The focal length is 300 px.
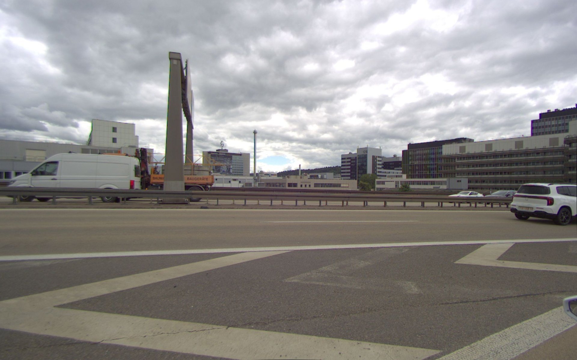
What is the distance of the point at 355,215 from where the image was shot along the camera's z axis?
1216cm

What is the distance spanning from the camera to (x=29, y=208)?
1113 centimetres

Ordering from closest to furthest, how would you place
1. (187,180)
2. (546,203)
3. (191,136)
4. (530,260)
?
(530,260)
(546,203)
(187,180)
(191,136)

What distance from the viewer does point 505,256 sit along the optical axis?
6.20 metres

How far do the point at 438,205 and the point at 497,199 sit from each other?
425 cm

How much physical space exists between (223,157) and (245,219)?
13.4m

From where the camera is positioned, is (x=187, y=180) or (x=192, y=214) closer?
(x=192, y=214)

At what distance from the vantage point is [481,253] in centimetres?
626

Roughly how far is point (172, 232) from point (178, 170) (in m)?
7.42

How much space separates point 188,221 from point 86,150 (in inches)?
2738

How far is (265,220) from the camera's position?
32.6 ft

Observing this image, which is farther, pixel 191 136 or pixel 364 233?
pixel 191 136

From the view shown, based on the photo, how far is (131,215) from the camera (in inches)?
400

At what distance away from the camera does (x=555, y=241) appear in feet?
25.5

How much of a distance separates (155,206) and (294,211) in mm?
5962

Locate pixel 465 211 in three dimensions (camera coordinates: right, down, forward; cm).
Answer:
(877, 144, 1488)

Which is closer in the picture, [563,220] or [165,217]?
[165,217]

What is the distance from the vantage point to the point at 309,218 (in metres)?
10.8

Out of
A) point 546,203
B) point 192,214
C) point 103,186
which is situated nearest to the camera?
point 192,214

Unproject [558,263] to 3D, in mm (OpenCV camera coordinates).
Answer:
(5203, 1528, 5748)

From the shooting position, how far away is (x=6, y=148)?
5694cm

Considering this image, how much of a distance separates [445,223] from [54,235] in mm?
11609

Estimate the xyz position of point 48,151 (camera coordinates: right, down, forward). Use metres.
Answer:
(-49.65, -6.17, 60.73)
